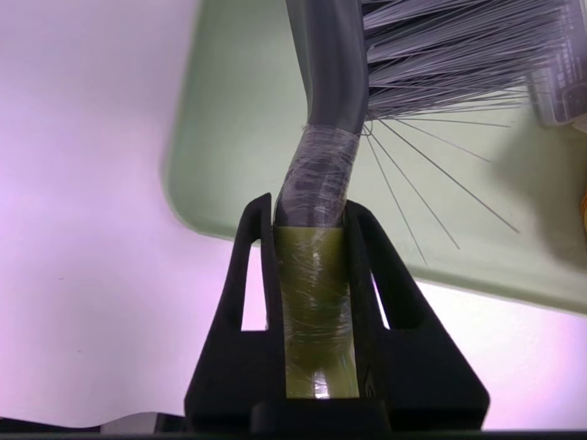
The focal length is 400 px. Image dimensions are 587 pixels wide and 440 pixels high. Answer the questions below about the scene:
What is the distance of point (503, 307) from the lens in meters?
0.299

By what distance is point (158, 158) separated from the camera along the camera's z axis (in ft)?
0.817

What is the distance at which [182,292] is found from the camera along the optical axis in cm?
26.7

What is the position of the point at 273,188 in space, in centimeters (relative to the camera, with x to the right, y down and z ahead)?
(-1.4, -2.1, 26.0)

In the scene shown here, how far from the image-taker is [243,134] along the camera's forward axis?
9.89 inches

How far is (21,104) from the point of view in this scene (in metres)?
0.233

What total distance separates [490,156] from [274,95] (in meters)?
0.152

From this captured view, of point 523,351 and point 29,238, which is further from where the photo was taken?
point 523,351

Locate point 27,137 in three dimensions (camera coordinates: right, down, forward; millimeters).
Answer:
(-166, -52, 237)

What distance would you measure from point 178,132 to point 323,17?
0.158m

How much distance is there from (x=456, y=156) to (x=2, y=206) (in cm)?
29.9

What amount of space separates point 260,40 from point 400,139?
0.359 feet

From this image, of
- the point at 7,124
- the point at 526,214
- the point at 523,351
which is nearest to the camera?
the point at 7,124

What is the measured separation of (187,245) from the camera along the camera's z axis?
26.2cm

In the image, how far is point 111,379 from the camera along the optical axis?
0.273m

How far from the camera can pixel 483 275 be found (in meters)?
0.290

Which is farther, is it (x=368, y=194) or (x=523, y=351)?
(x=523, y=351)

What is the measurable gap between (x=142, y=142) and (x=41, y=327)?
0.146 metres

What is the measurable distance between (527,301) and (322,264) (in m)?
0.254

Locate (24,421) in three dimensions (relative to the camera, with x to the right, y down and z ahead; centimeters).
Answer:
(-19.3, 14.4, 26.9)

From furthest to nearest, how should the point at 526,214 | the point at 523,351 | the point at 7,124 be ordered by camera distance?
the point at 523,351 → the point at 526,214 → the point at 7,124

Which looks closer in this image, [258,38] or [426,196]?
[258,38]

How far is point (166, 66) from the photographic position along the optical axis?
0.240 metres
